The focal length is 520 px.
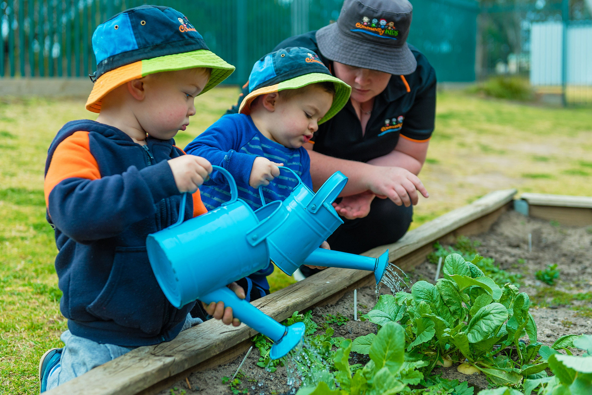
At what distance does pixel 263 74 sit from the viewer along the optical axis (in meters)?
1.98

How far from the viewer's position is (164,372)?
140cm

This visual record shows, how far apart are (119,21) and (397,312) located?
1.27m

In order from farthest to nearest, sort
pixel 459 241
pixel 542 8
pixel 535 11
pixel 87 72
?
pixel 542 8 > pixel 535 11 > pixel 87 72 > pixel 459 241

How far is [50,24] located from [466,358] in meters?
7.20

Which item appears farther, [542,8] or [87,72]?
[542,8]

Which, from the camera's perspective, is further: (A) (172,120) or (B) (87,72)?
(B) (87,72)

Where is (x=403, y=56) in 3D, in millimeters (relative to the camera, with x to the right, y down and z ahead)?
(489, -640, 2355)

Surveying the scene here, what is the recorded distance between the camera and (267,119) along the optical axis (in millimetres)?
2025

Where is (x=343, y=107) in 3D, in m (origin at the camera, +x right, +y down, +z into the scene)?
(0.23, -0.44, 2.50)

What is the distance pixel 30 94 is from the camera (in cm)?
700

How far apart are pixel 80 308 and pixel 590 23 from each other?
17698mm

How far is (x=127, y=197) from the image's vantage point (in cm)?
119

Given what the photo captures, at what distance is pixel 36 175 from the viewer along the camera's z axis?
4402mm

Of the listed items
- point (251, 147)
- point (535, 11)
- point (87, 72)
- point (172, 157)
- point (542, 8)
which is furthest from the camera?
point (542, 8)

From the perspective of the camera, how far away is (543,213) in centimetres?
394

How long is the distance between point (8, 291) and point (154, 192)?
5.13ft

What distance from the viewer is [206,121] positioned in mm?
6742

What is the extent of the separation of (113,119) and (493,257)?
96.4 inches

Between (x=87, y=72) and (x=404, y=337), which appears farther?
(x=87, y=72)

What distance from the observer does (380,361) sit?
4.64 ft

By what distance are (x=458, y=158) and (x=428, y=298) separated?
5.97 m

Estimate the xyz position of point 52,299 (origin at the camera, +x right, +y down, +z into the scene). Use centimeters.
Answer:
(-110, 46, 235)
